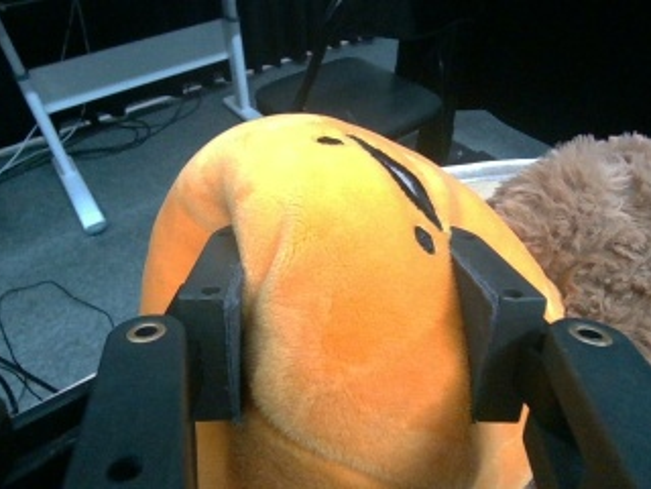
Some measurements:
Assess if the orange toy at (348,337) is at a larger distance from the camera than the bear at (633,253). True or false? false
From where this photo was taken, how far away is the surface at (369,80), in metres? Roughly 1.150 m from the viewpoint.
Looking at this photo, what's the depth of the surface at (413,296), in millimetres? 85 mm.
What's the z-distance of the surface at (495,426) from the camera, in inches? About 3.4 in.
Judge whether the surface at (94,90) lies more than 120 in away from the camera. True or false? false
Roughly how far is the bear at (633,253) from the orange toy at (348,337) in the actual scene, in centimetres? 12.3 cm or so.
